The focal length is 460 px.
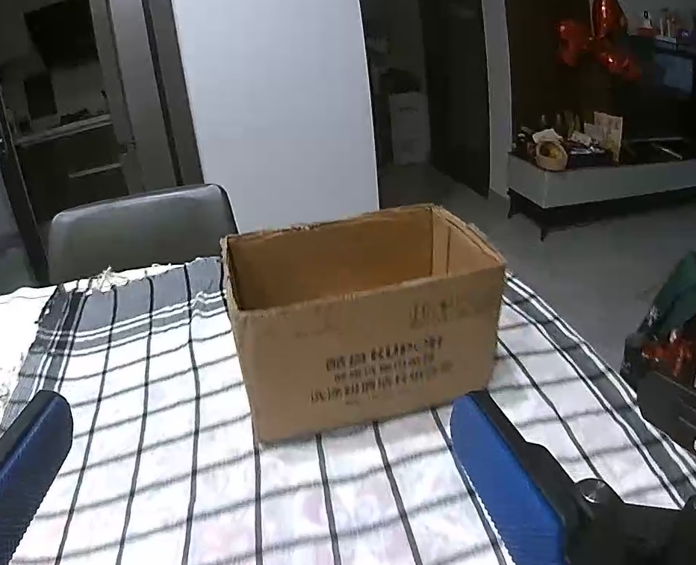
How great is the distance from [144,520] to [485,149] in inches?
115.92

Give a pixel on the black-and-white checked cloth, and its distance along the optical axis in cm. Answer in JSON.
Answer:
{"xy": [193, 541], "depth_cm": 31.1}

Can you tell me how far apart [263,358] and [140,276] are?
469mm

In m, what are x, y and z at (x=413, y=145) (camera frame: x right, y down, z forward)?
(0.562, -1.113, 3.642)

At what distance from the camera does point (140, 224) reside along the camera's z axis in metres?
0.773

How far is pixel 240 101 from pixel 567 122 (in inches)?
78.99

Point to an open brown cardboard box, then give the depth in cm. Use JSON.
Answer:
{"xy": [364, 325], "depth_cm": 36.0}

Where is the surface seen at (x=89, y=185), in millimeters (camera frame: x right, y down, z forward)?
(-1933, -737, 3013)

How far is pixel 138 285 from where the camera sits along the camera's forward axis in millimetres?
695

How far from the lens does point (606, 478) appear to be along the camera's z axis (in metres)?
0.338

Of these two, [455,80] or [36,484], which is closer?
[36,484]

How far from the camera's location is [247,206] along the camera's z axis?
60.22 inches

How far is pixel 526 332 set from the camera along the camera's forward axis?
1.743 ft

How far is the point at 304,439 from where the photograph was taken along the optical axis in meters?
0.413

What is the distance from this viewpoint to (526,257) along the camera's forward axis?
87.38 inches

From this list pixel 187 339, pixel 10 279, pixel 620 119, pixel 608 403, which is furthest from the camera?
pixel 620 119

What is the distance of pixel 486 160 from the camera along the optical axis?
9.403 feet

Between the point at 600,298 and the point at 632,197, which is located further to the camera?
the point at 632,197

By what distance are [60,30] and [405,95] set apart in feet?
9.180
